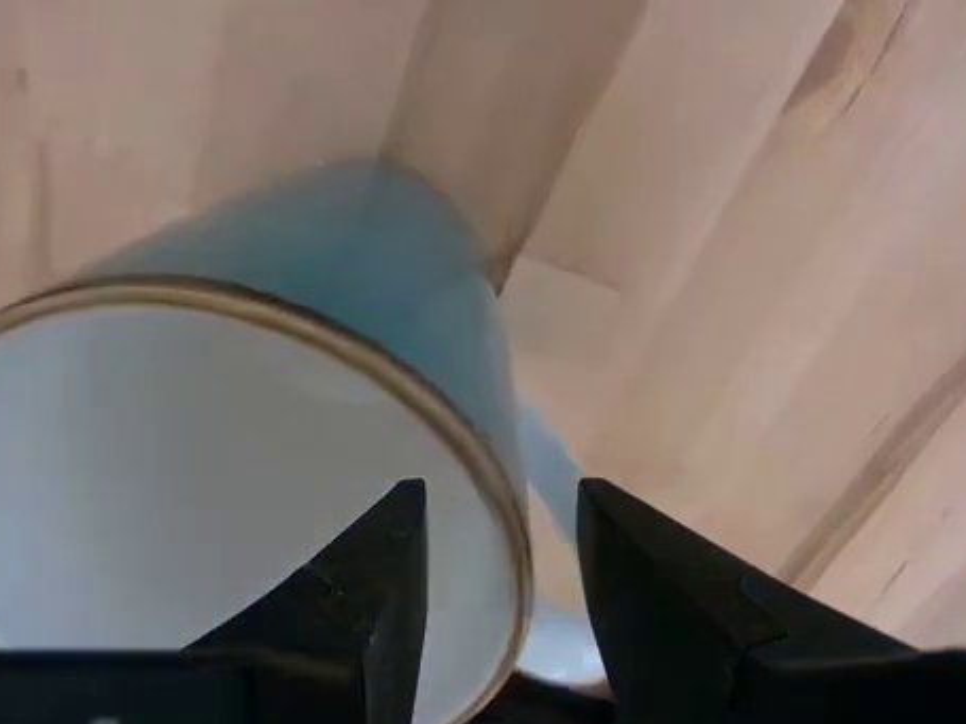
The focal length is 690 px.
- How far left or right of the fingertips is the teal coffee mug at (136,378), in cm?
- 5 centimeters to the left.
